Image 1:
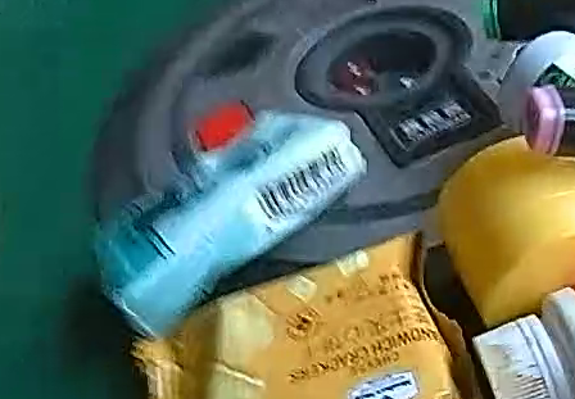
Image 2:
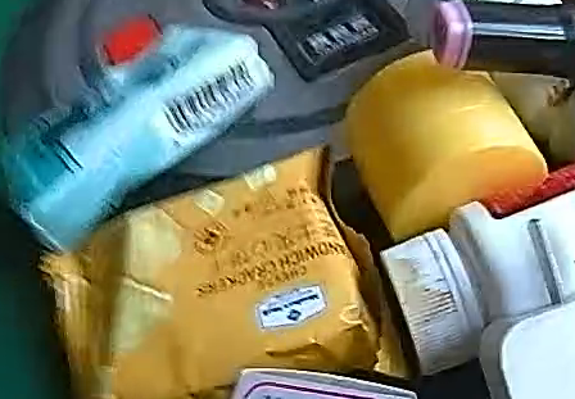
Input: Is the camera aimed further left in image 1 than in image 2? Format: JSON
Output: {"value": "yes"}
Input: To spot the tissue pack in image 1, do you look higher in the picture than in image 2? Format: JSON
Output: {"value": "no"}
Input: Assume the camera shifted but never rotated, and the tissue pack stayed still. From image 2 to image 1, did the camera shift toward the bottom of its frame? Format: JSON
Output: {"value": "no"}
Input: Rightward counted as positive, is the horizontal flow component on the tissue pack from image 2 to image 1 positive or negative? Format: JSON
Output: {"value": "positive"}
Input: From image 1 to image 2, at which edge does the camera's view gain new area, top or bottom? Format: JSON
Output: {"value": "bottom"}
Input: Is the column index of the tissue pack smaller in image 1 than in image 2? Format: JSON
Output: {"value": "no"}
